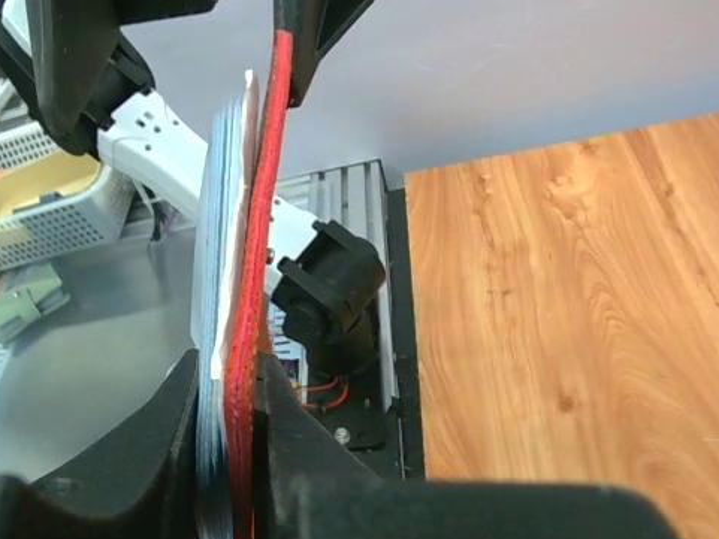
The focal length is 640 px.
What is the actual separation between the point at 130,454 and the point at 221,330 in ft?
0.09

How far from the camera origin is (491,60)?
745 millimetres

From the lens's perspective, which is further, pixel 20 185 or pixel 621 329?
pixel 20 185

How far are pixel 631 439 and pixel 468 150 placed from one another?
423mm

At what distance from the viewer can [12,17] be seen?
0.44m

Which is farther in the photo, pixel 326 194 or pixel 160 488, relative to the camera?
pixel 326 194

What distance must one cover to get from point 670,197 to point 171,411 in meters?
0.68

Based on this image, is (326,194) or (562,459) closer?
(562,459)

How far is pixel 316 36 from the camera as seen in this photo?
0.19 metres

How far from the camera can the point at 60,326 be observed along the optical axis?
748 millimetres

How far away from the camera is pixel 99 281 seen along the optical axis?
79.2cm

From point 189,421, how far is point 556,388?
0.50m

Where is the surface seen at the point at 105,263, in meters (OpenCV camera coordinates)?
(-0.339, -0.008, 0.818)

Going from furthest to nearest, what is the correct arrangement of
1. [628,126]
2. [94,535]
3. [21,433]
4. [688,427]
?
[628,126] > [21,433] > [688,427] > [94,535]

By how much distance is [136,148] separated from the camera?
49.5 centimetres

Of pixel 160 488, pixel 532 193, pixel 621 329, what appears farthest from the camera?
pixel 532 193

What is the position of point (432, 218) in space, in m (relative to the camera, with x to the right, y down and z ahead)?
(0.078, -0.056, 0.738)

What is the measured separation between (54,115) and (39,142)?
885mm

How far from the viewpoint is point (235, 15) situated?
699 millimetres

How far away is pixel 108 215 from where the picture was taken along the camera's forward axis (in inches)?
31.25

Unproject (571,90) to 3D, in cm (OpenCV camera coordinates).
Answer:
(23.4, -20.1, 77.0)

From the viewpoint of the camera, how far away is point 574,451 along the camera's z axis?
516 mm

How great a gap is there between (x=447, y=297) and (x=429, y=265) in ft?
0.17
